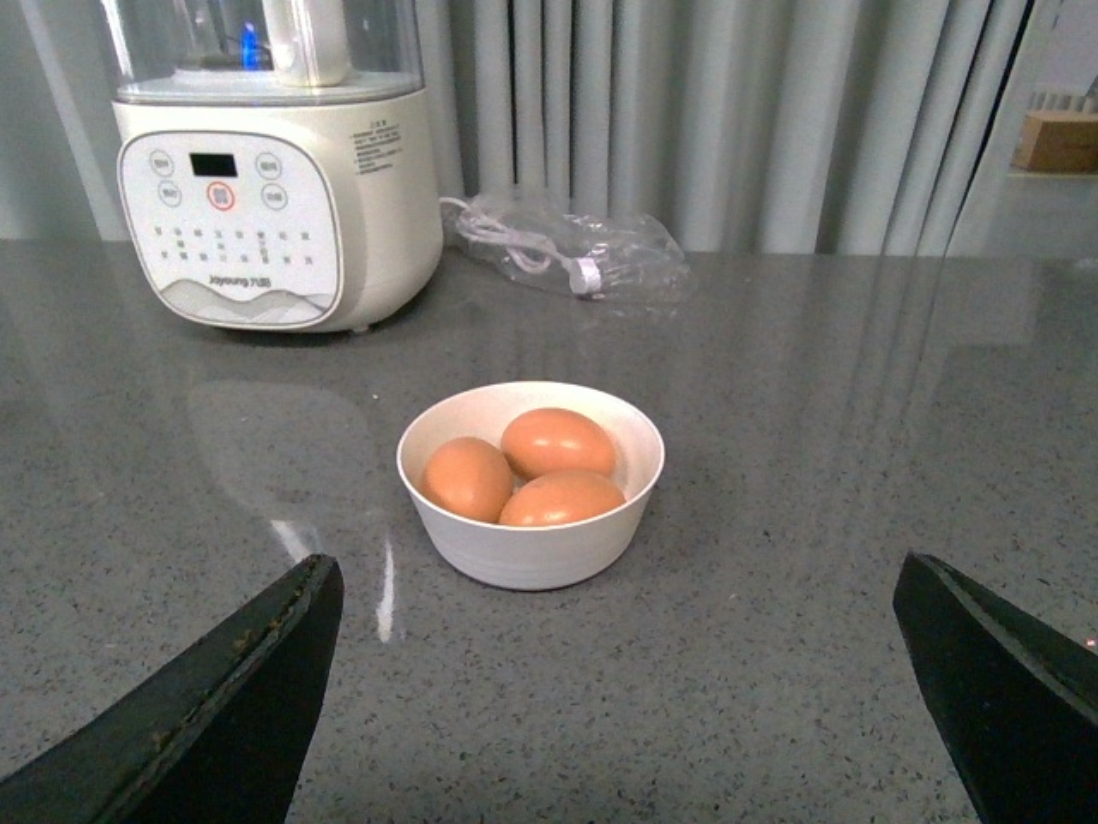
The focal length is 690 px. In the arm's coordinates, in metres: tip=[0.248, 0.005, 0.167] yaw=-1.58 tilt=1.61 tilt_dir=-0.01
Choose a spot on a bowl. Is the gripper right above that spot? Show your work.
Bowl: at (527, 558)
Going straight down, the gripper lands: below the image
Error right in the image ≈ -0.020 m
Error up in the image ≈ 0.140 m
Image right, in the arm's axes = (cos(yaw), sin(yaw)) = (cos(-1.58), sin(-1.58)) = (-0.009, -1.000)
Image up, in the arm's axes = (-sin(yaw), cos(yaw)) = (1.000, -0.009)
Move = error right × image right + error up × image up = -0.020 × (-0.009, -1.000) + 0.140 × (1.000, -0.009) = (0.140, 0.019) m
Target = tip + move = (0.248, 0.005) + (0.140, 0.019) = (0.388, 0.024) m
Distance to move = √(0.140² + 0.019²) = 0.141 m
Lined up (within 0.02 m)? 0.141 ≥ 0.02, so no
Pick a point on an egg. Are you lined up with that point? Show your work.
Egg: at (567, 496)
Going straight down, the gripper lands: below the image
Error right in the image ≈ -0.004 m
Error up in the image ≈ 0.157 m
Image right, in the arm's axes = (cos(yaw), sin(yaw)) = (cos(-1.58), sin(-1.58)) = (-0.009, -1.000)
Image up, in the arm's axes = (-sin(yaw), cos(yaw)) = (1.000, -0.009)
Move = error right × image right + error up × image up = -0.004 × (-0.009, -1.000) + 0.157 × (1.000, -0.009) = (0.157, 0.003) m
Target = tip + move = (0.248, 0.005) + (0.157, 0.003) = (0.405, 0.008) m
Distance to move = √(0.157² + 0.003²) = 0.157 m
Lined up (within 0.02 m)? 0.157 ≥ 0.02, so no
